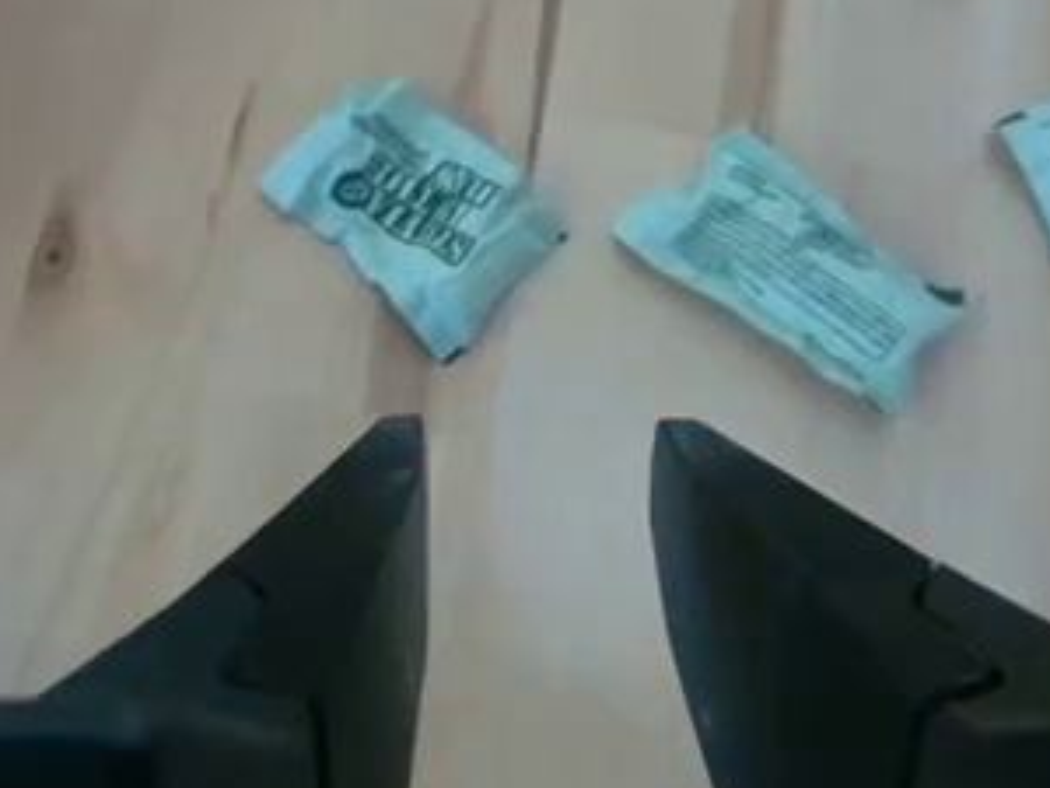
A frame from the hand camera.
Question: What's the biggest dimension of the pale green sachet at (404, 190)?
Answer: About 4.6 cm

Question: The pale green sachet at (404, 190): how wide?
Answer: About 3.3 cm

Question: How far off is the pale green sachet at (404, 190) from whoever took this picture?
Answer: About 20.6 cm

